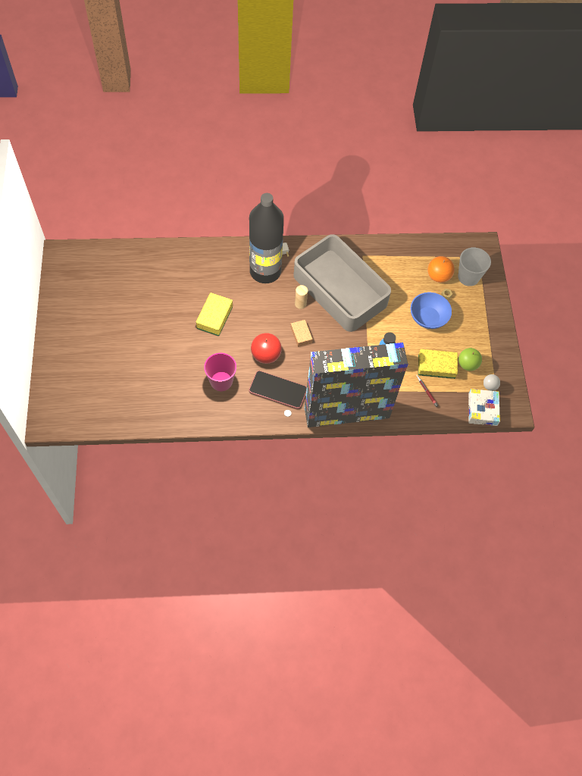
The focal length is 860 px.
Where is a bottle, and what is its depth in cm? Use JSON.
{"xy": [266, 240], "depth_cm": 217.0}
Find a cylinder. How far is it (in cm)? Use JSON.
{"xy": [301, 296], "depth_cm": 225.8}
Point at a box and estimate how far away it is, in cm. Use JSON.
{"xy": [301, 333], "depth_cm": 225.3}
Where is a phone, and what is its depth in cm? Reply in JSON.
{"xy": [278, 389], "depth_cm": 219.3}
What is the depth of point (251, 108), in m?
3.47
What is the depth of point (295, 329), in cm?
225.8
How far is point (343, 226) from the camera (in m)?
3.22
